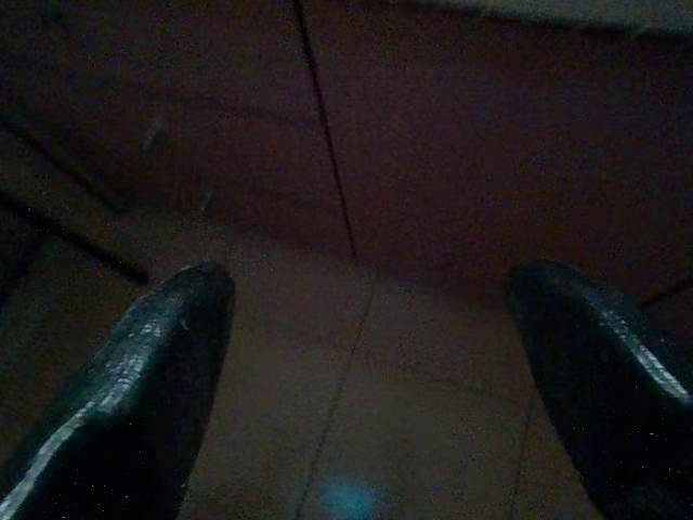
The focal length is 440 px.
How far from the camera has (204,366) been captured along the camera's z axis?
77 millimetres

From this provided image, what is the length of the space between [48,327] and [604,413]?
99.0 cm

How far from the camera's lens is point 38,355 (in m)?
0.82

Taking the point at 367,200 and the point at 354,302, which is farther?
the point at 354,302

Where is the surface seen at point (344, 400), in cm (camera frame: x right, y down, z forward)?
(0.1, 24.6, 74.8)

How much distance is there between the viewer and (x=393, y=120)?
0.36 metres

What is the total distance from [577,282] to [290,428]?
2.402ft

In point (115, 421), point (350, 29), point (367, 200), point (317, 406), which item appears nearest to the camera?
point (115, 421)

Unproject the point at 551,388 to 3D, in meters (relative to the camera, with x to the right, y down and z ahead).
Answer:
(0.039, 0.025, 0.083)

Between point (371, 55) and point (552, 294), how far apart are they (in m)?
0.27

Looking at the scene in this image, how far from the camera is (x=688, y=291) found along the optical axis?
425mm

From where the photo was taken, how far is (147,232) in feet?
2.90

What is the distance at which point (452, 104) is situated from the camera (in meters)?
0.32

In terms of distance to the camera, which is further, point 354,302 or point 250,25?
point 354,302

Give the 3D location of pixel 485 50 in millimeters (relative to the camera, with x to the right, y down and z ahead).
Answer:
(84, -121, 259)

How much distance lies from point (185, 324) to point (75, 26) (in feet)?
1.56

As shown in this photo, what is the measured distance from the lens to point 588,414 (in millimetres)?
72

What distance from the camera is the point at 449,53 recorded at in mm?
273

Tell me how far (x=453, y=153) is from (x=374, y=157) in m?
0.09

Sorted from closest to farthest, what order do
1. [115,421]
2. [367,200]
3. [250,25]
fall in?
[115,421], [250,25], [367,200]

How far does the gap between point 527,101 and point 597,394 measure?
0.847 feet

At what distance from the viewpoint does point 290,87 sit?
1.246 feet

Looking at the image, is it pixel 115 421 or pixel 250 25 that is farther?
pixel 250 25
